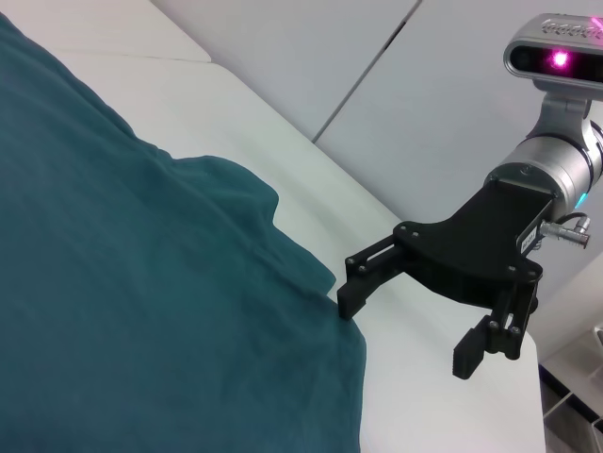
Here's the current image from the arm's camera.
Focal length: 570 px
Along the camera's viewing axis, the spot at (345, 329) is 44.6 cm out.
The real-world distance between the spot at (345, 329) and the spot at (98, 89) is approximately 31.2 cm.
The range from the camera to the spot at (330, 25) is 77.4 cm.
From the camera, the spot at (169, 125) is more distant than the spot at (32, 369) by 29.6 cm.
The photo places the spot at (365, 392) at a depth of 42.0 cm.
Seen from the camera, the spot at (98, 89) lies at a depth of 52.9 cm.
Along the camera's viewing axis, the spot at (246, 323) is 39.1 cm out.
